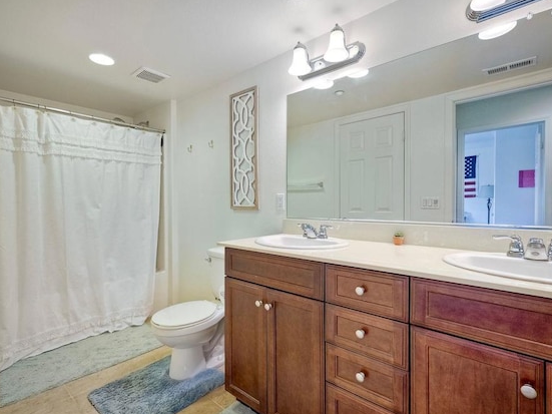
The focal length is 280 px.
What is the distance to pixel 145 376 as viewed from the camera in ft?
5.89

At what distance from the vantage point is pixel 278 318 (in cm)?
131

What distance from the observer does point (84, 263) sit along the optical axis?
2.30m

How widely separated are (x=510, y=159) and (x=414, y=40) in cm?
74

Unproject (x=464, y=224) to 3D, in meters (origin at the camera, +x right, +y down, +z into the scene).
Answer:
(0.88, 0.08, 1.34)

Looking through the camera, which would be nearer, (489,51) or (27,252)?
(489,51)

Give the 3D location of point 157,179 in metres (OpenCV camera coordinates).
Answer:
(-1.16, -0.26, 2.75)

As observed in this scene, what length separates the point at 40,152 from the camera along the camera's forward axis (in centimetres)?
208

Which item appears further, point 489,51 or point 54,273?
point 54,273

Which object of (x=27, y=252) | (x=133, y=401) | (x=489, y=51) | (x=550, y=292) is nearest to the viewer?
(x=550, y=292)

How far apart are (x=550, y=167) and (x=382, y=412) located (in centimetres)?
117

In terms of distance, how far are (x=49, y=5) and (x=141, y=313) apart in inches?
91.9

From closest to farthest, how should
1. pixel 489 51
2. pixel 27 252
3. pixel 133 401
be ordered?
pixel 489 51
pixel 133 401
pixel 27 252

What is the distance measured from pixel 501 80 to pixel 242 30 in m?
1.34

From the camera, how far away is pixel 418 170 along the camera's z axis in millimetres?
1473

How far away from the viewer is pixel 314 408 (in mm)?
1186

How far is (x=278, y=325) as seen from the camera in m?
1.31

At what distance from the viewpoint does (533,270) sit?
1.04 m

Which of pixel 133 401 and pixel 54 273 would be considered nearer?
pixel 133 401

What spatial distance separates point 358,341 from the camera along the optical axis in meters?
1.06

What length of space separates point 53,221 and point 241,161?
1.54 metres

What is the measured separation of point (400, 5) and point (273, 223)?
1432mm

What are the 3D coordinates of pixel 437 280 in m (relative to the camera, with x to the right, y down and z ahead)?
(0.50, 0.23, 0.89)
